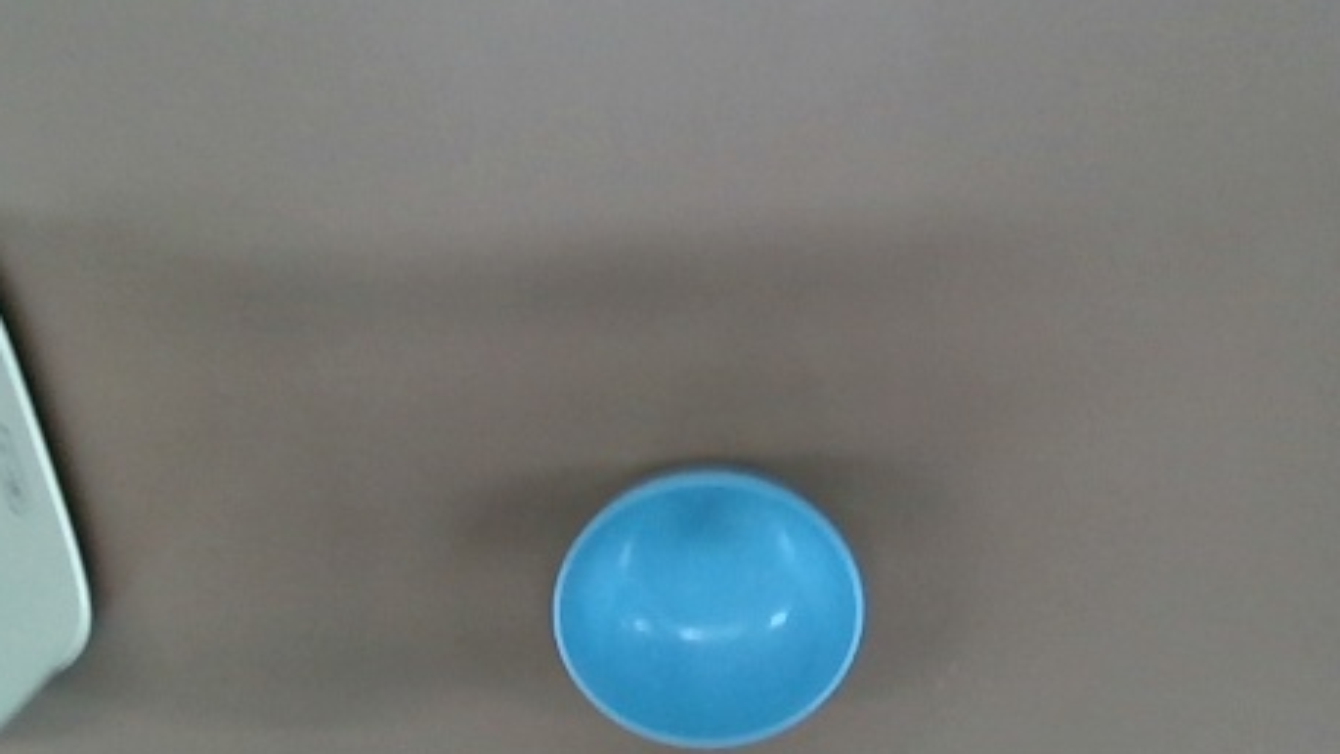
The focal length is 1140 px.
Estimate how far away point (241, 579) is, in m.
0.544
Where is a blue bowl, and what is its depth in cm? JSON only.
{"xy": [705, 597], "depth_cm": 53.7}
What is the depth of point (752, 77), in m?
0.460
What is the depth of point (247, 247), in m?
0.484
